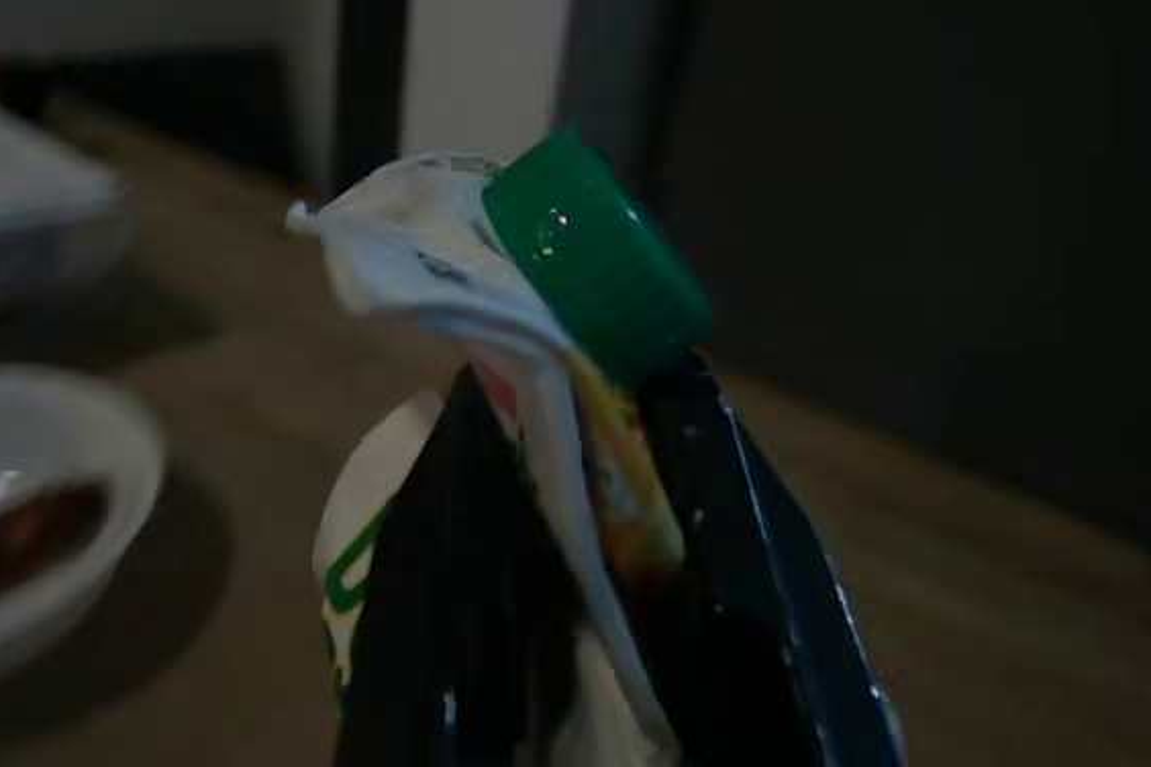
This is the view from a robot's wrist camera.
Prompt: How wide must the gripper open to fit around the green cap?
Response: roughly 0.5 inches

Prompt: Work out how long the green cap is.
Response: That's around 1.0 inches.

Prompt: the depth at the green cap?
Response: Approximately 3.0 inches.

